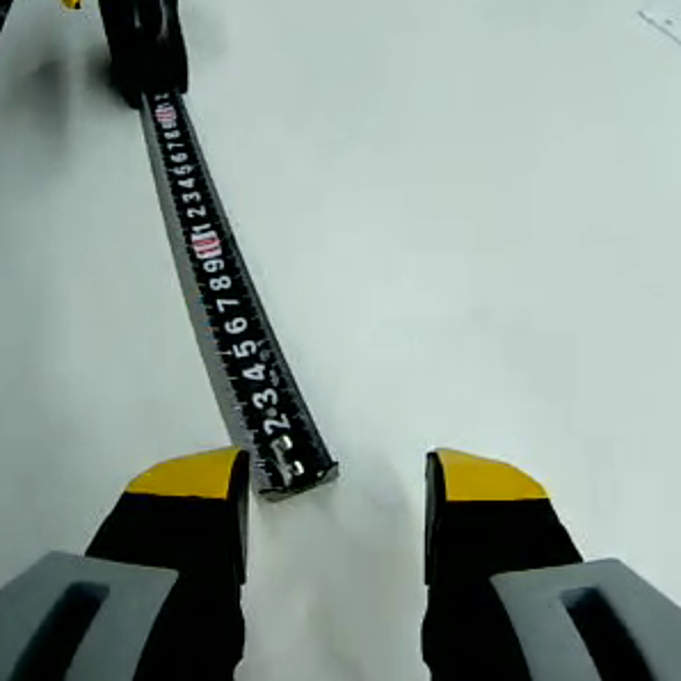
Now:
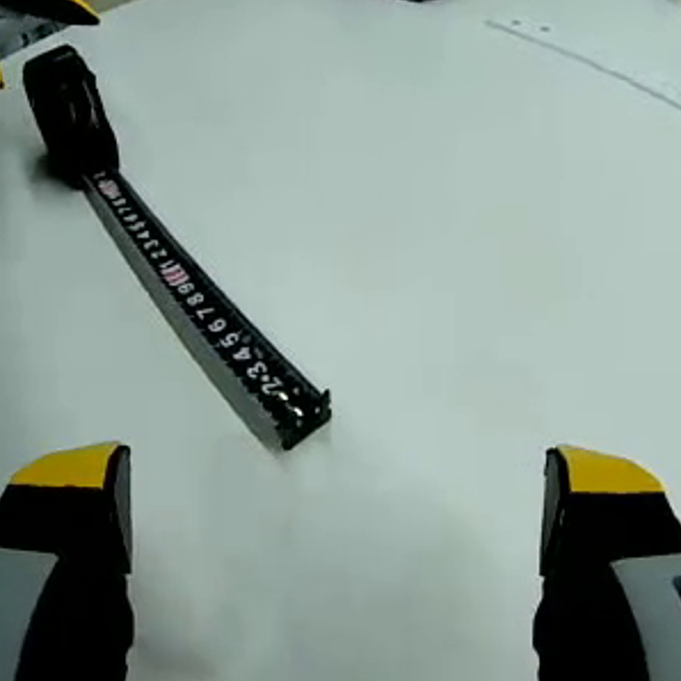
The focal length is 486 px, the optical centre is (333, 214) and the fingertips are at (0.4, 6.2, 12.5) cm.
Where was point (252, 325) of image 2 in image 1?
[274, 338]
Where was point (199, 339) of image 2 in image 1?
[210, 336]
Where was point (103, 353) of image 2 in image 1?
[107, 317]
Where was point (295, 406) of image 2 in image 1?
[296, 459]
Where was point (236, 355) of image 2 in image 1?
[247, 372]
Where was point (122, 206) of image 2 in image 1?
[173, 141]
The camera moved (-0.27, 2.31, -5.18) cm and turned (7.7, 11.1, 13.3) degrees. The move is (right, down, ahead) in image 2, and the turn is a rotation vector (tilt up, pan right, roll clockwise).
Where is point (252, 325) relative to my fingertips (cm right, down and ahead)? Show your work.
Match in image 1: (274, 338)
Lens distortion: small
Without the rotation = (274, 338) rotated by (-7.7, -11.1, -13.3) degrees = (212, 439)
Disparity in y = 439 − 325 = 114 px
Pixels from centre = 439 − 214 = 225 px
Depth = (focal length × move down − pixels from centre × move ahead) / disparity = (486 × 2.31 − 225 × (-5.18)) / 114 = (1122.66 − (-1165.5)) / 114 = 2288.16 / 114 = 20.1 cm
Right of the camera = (x − centre x) × depth / focal length = (252 − 333) × 20.1 / 486 = -3.4 cm
Down from the camera = (y − centre y) × depth / focal length = (325 − 214) × 20.1 / 486 = 4.6 cm
From the fingertips = (right, down, depth) − fingertips = (-3.4, 4.6, 20.1) − (0.4, 6.2, 12.5) = (-3.8, -1.6, 7.6) cm
If I closed now, would that point be between the fingertips? no
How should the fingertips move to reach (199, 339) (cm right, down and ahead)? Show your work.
Match in image 1: (210, 336)
Lens distortion: small
Without the rotation = (210, 336) rotated by (-7.7, -11.1, -13.3) degrees = (139, 459)
Disparity in y = 459 − 339 = 120 px
Pixels from centre = 459 − 214 = 245 px
Depth = (focal length × move down − pixels from centre × move ahead) / disparity = (486 × 2.31 − 245 × (-5.18)) / 120 = (1122.66 − (-1269.1)) / 120 = 2391.76 / 120 = 19.9 cm
Right of the camera ≈ -5.7 cm
Down from the camera ≈ 5.4 cm
From the fingertips = (right, down, depth) − fingertips = (-5.7, 5.4, 19.9) − (0.4, 6.2, 12.5) = (-6.1, -0.8, 7.4) cm
If I closed now, would that point be between the fingertips? no
